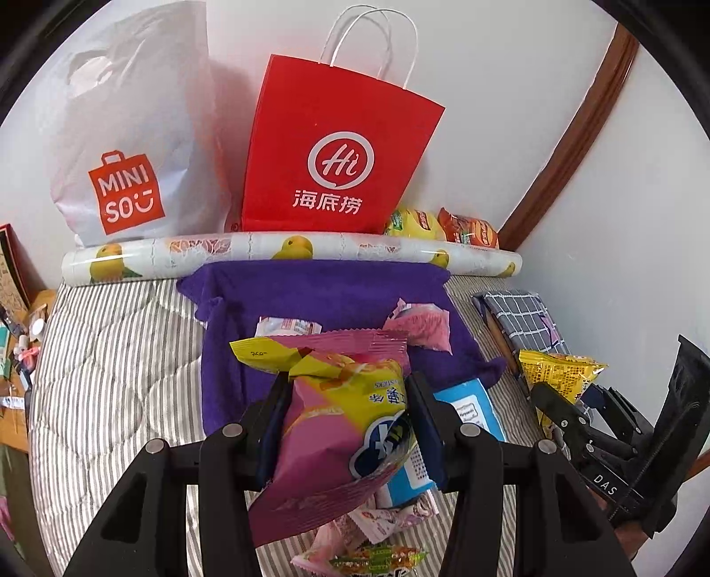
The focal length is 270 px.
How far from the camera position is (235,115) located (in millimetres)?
293

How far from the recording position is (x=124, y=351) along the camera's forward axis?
221mm

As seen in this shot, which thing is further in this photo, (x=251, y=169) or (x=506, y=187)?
(x=506, y=187)

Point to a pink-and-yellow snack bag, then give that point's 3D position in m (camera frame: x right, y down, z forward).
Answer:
(337, 422), at (-0.004, 0.034, 0.077)

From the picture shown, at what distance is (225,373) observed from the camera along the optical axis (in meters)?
0.23

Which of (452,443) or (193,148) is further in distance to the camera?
(193,148)

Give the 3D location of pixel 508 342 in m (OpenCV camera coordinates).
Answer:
(0.270, 0.059, 0.407)

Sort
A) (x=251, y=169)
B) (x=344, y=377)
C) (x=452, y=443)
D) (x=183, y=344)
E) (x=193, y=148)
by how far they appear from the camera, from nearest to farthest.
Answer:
1. (x=452, y=443)
2. (x=344, y=377)
3. (x=193, y=148)
4. (x=183, y=344)
5. (x=251, y=169)

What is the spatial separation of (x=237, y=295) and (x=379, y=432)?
27.3 centimetres

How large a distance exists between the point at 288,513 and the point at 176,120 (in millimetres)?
306

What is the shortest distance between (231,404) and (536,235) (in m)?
0.81

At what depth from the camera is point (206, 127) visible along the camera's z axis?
0.735 feet

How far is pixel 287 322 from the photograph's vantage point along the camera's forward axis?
0.956ft

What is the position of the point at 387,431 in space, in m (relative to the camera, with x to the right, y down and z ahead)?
(0.012, 0.039, 0.080)

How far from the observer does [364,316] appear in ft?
1.19

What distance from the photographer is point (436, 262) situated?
17.24 inches

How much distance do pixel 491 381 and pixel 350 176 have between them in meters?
0.33

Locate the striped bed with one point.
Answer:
[111, 382]

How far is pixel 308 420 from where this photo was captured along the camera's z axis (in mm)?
78
